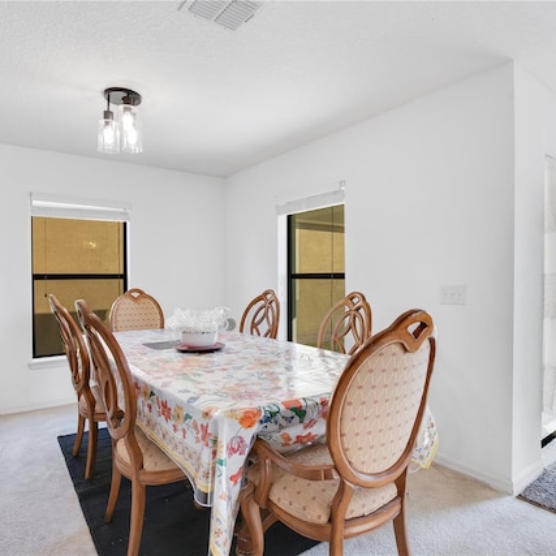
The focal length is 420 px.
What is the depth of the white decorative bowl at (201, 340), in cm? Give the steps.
Opposite edges: (180, 339), (217, 339)
Actual size ≈ 20.7 cm
Size in pixels = 217 − 180 = 37 px
Depth = focal length × actual size ÷ size in pixels = 420 × 20.7 ÷ 37 = 235.0 cm
